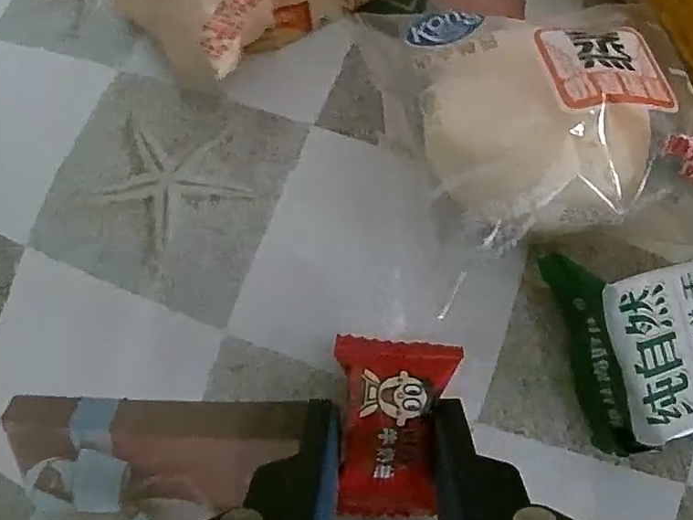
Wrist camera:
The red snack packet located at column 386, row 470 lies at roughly 11 cm from the camera.
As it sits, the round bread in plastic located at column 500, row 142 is 5 cm tall.
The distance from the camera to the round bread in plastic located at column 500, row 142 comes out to 11 cm.
